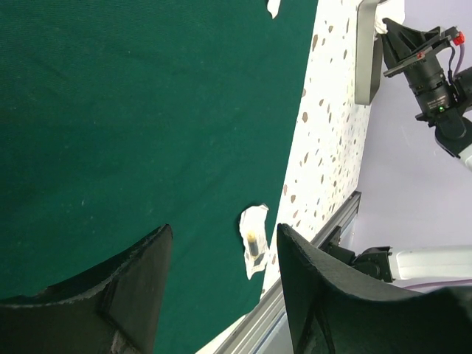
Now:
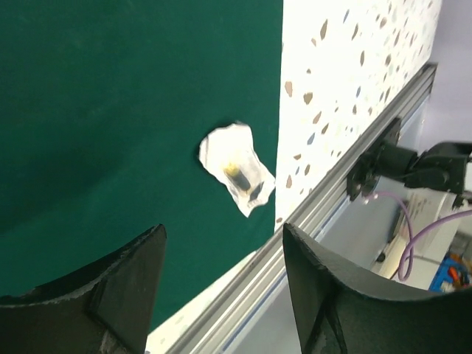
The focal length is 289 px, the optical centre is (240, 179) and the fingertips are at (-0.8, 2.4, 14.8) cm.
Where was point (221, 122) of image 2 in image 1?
[253, 203]
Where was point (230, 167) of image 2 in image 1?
[252, 234]
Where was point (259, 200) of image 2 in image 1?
[259, 267]
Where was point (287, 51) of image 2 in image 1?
[289, 167]
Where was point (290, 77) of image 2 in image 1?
[287, 182]
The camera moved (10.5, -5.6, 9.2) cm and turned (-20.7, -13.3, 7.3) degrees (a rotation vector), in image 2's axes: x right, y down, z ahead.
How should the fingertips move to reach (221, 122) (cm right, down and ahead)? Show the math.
In image 1: (253, 203)
Lens distortion: small
Without the rotation = (253, 203) rotated by (20.7, 13.3, -7.3) degrees = (321, 88)
Disparity in x = 321 − 221 = 100 px
Pixels from centre = 321 − 240 = 81 px
Depth = (focal length × move right − pixels from centre × move ahead) ÷ disparity = (289 × 10.5 − 81 × 9.2) ÷ 100 = (3034.5 − 745.2) ÷ 100 = 2289.3 ÷ 100 = 22.9 cm
Right of the camera = (x − centre x) × depth ÷ focal length = (221 − 240) × 22.9 ÷ 289 = -1.5 cm
Down from the camera = (y − centre y) × depth ÷ focal length = (122 − 179) × 22.9 ÷ 289 = -4.5 cm
From the fingertips = (right, down, depth) − fingertips = (-1.5, -4.5, 22.9) − (-0.8, 2.4, 14.8) = (-0.7, -6.9, 8.1) cm
Between the fingers? no
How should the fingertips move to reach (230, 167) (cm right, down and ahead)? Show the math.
In image 1: (252, 234)
Lens distortion: small
Without the rotation = (252, 234) rotated by (20.7, 13.3, -7.3) degrees = (322, 122)
Disparity in x = 322 − 230 = 92 px
Pixels from centre = 322 − 240 = 82 px
Depth = (focal length × move right − pixels from centre × move ahead) ÷ disparity = (289 × 10.5 − 82 × 9.2) ÷ 92 = (3034.5 − 754.4) ÷ 92 = 2280.1 ÷ 92 = 24.8 cm
Right of the camera = (x − centre x) × depth ÷ focal length = (230 − 240) × 24.8 ÷ 289 = -0.9 cm
Down from the camera = (y − centre y) × depth ÷ focal length = (167 − 179) × 24.8 ÷ 289 = -1.0 cm
From the fingertips = (right, down, depth) − fingertips = (-0.9, -1.0, 24.8) − (-0.8, 2.4, 14.8) = (-0.1, -3.4, 10.0) cm
Between the fingers? no
